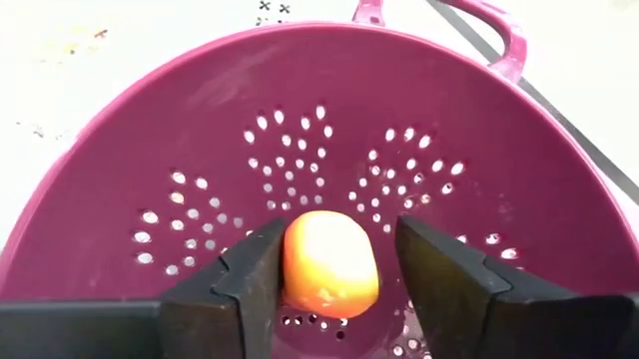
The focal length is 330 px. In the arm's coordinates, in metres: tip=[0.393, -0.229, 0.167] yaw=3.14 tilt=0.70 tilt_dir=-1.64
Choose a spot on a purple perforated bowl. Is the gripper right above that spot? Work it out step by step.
Purple perforated bowl: at (329, 151)
Spot straight below the gripper: (349, 233)
Offset right in the image: about -0.005 m
Offset up in the image: about 0.033 m
Image right, in the arm's axes = (cos(yaw), sin(yaw)) = (cos(3.14), sin(3.14)) = (-1.000, 0.002)
Image up, in the arm's axes = (-sin(yaw), cos(yaw)) = (-0.002, -1.000)
Move = offset right * image right + offset up * image up = -0.005 * (-1.000, 0.002) + 0.033 * (-0.002, -1.000) = (0.005, -0.033) m
New position = tip + move = (0.393, -0.229) + (0.005, -0.033) = (0.398, -0.262) m
Distance to move = sqrt(0.005^2 + (-0.033)^2) = 0.033 m
Lined up (within 0.02 m)? 0.033 >= 0.02, so no
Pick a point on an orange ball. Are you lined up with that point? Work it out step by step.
Orange ball: at (329, 264)
Spot straight below the gripper: (349, 233)
Offset right in the image: about -0.008 m
Offset up in the image: about -0.011 m
Image right, in the arm's axes = (cos(yaw), sin(yaw)) = (cos(3.14), sin(3.14)) = (-1.000, 0.002)
Image up, in the arm's axes = (-sin(yaw), cos(yaw)) = (-0.002, -1.000)
Move = offset right * image right + offset up * image up = -0.008 * (-1.000, 0.002) + (-0.011) * (-0.002, -1.000) = (0.008, 0.011) m
New position = tip + move = (0.393, -0.229) + (0.008, 0.011) = (0.401, -0.218) m
Distance to move = sqrt(0.008^2 + 0.011^2) = 0.014 m
Lined up (within 0.02 m)? 0.014 < 0.02, so yes
